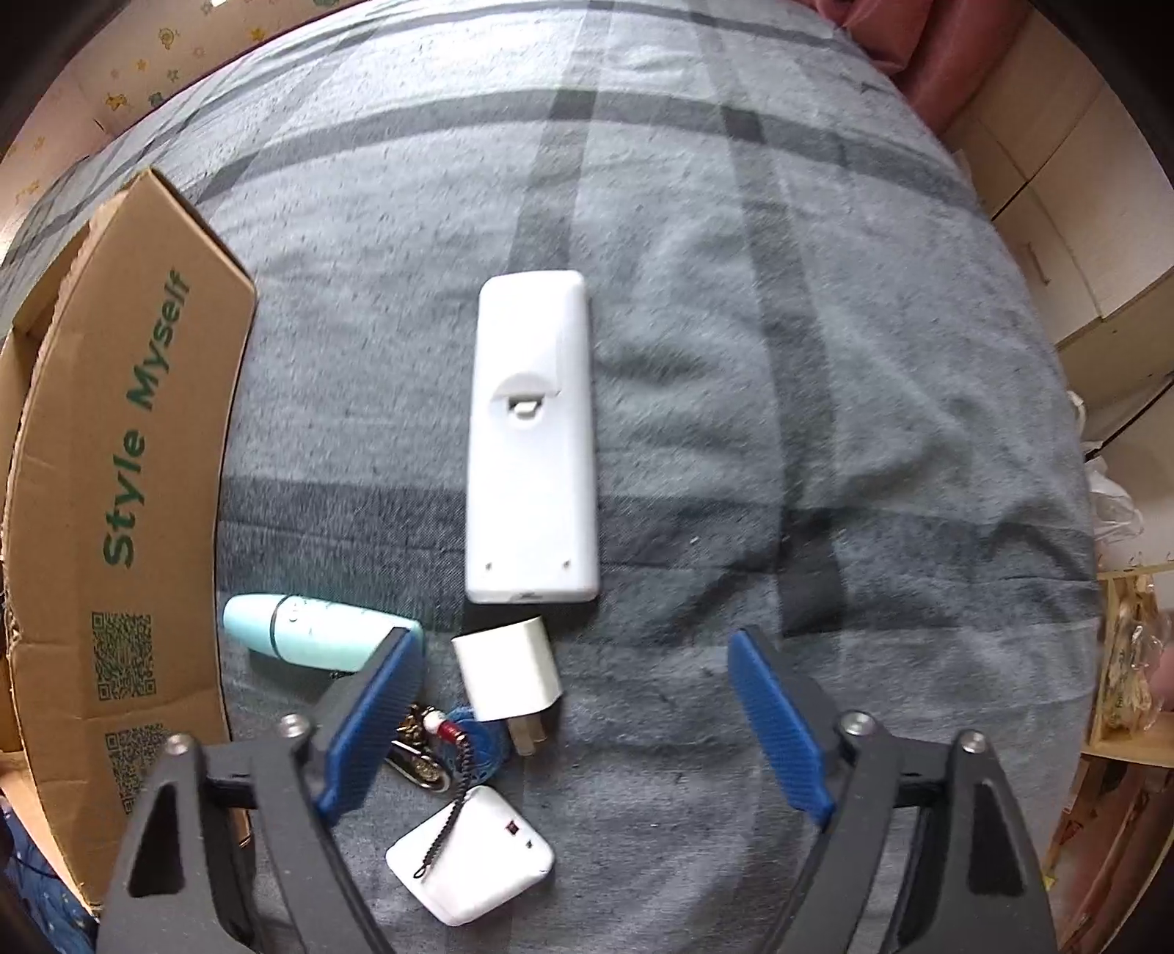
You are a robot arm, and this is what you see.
Operator: How much jaw opening does the white remote control near (532,548) require?
1: 1.4 cm 2: 4.5 cm 3: 2.5 cm 4: 8.1 cm
Robot: 2
Operator: please estimate depth for the white remote control near (532,548)
1: 7.0 cm 2: 14.9 cm
Robot: 2
